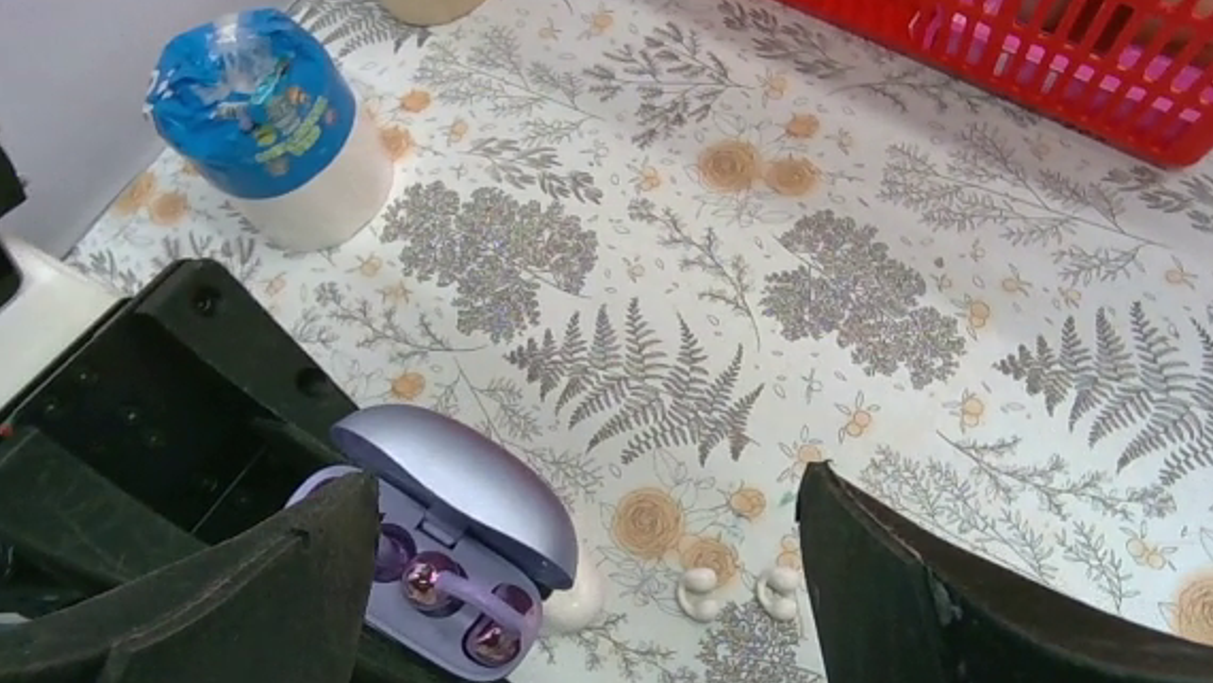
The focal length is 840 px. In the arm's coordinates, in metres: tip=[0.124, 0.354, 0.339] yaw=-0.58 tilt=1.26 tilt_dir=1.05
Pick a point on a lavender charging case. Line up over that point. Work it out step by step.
Lavender charging case: at (479, 537)
Going straight down, the gripper lands at: (709, 642)
Offset right in the picture: about -0.031 m
Offset up in the picture: about -0.001 m
Picture right, in the arm's axes = (cos(yaw), sin(yaw)) = (cos(-0.58), sin(-0.58)) = (0.836, -0.548)
Picture up, in the arm's axes = (-sin(yaw), cos(yaw)) = (0.548, 0.836)
Move = offset right * picture right + offset up * picture up = -0.031 * (0.836, -0.548) + (-0.001) * (0.548, 0.836) = (-0.026, 0.016) m
Goal = tip + move = (0.124, 0.354) + (-0.026, 0.016) = (0.098, 0.370) m
Length of the move = sqrt((-0.026)^2 + 0.016^2) = 0.031 m
Already lined up (within 0.02 m)? 0.031 >= 0.02, so no
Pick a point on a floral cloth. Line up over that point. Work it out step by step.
Floral cloth: at (703, 247)
Going straight down, the gripper lands at: (709, 642)
Offset right in the picture: about 0.007 m
Offset up in the picture: about 0.238 m
Picture right, in the arm's axes = (cos(yaw), sin(yaw)) = (cos(-0.58), sin(-0.58)) = (0.836, -0.548)
Picture up, in the arm's axes = (-sin(yaw), cos(yaw)) = (0.548, 0.836)
Move = offset right * picture right + offset up * picture up = 0.007 * (0.836, -0.548) + 0.238 * (0.548, 0.836) = (0.136, 0.195) m
Goal = tip + move = (0.124, 0.354) + (0.136, 0.195) = (0.260, 0.549) m
Length of the move = sqrt(0.136^2 + 0.195^2) = 0.238 m
Already lined up (within 0.02 m)? 0.238 >= 0.02, so no
